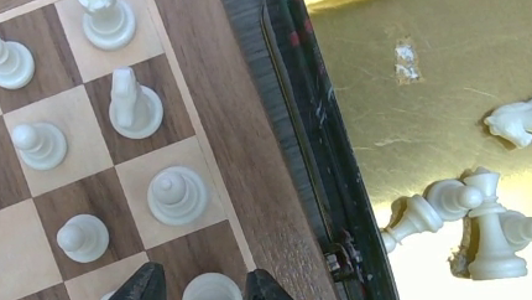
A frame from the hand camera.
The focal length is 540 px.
the white pawn at 9,58 left/right from fingers: 63 mm to the left.
distance from fingertips to the shiny gold tray at 530,3: 171 mm.
the white pawn at 9,58 approach depth from the jaw tips: 69 mm.
